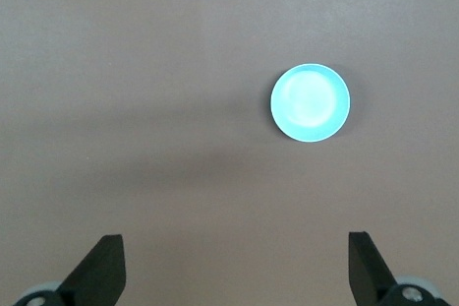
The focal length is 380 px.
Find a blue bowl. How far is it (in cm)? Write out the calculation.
Position in the image: (311, 93)
Edge pixels: (270, 103), (349, 103)
Apparent size = 349 - 270 = 79 px
True size: about 12.1 cm
Depth = focal length * true size / apparent size = 380 * 12.1 / 79 = 58.2 cm
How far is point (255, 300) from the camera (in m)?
0.669
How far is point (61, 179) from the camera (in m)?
0.648
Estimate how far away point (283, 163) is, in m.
0.634
